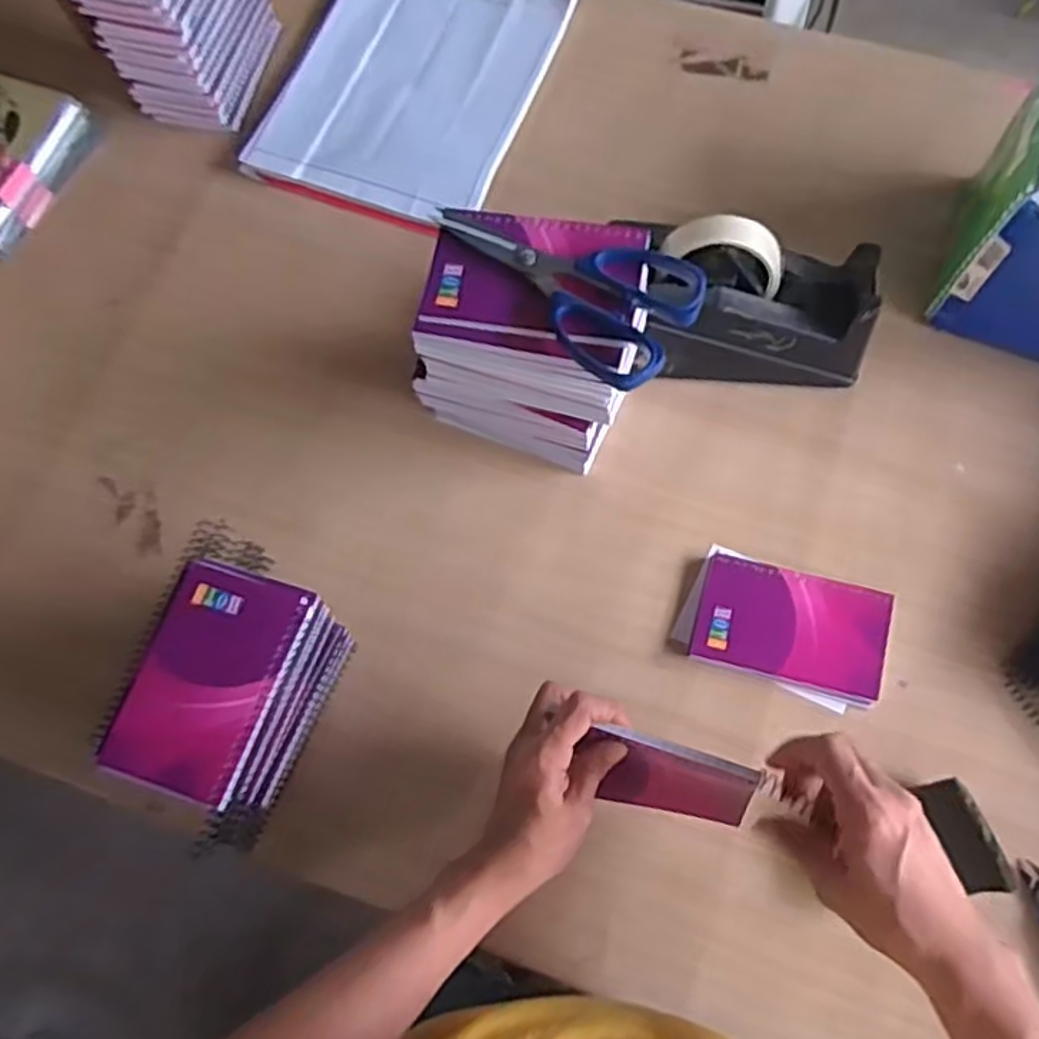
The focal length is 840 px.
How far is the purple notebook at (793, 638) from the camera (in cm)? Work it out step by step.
Edge pixels: (681, 601), (886, 658)
Real span ≈ 15.0 cm
Span in the image = √((886 − 681)² + (658 − 601)²) = 213 px
Distance = focal length × real span / span in the image = 840 × 15.0 / 213 = 59.2 cm
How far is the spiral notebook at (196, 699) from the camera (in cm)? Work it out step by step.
Edge pixels: (256, 574), (151, 789)
Real span ≈ 14.5 cm
Span in the image = √((256 − 151)² + (789 − 574)²) = 239 px
Distance = focal length × real span / span in the image = 840 × 14.5 / 239 = 51.0 cm
